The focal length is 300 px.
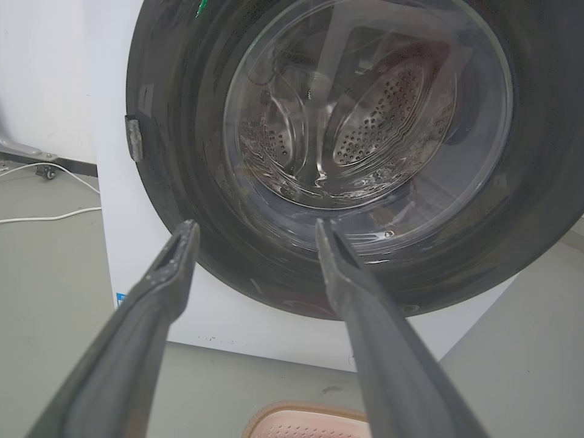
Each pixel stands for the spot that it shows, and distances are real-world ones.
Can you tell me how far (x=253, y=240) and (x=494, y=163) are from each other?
0.978 feet

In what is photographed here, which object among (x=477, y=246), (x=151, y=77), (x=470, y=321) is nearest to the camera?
(x=151, y=77)

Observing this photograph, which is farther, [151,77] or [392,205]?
[392,205]

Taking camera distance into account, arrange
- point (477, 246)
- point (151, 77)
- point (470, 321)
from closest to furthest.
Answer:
point (151, 77)
point (477, 246)
point (470, 321)

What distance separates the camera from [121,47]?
0.282 meters

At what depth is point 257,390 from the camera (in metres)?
0.574

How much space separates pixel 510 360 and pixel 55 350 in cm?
101.6

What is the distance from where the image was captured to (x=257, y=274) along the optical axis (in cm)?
42.7

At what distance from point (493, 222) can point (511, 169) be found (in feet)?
0.218

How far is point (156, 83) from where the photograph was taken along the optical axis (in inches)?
10.98

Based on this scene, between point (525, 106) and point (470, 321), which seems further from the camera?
point (470, 321)

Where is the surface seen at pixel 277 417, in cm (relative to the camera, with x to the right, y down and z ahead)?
(-2.0, 27.2, 41.3)

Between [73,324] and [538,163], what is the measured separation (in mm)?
802

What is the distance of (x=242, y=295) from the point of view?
1.601ft

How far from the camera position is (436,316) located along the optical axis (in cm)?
53.5

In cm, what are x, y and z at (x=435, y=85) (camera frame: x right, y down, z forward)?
(16.2, -15.1, 34.3)

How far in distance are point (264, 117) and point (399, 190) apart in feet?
0.697

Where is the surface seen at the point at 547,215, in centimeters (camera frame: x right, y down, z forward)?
(29.1, -0.4, 35.6)

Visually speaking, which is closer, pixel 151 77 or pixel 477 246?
pixel 151 77

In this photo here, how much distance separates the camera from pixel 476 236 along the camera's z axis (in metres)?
0.384

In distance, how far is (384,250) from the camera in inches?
16.58

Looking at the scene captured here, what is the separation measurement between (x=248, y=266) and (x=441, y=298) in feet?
0.876

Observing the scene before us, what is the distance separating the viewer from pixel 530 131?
0.315 m
